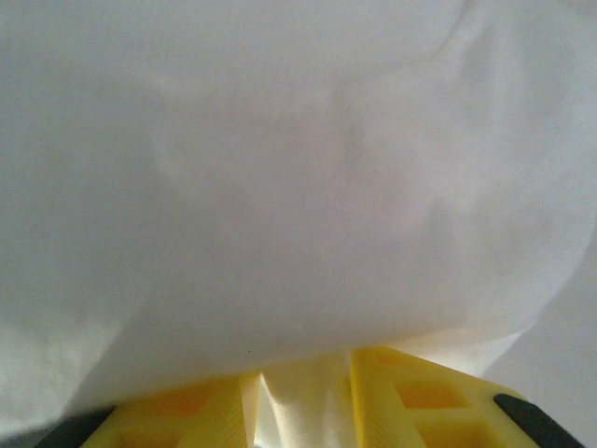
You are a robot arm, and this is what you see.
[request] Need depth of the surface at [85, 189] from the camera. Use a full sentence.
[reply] From the lens, the surface at [85, 189] is about 9.9cm away.
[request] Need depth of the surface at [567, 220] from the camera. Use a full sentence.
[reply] From the lens, the surface at [567, 220] is about 15.7cm away.
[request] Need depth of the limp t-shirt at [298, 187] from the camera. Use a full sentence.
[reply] From the lens, the limp t-shirt at [298, 187] is about 11.7cm away.
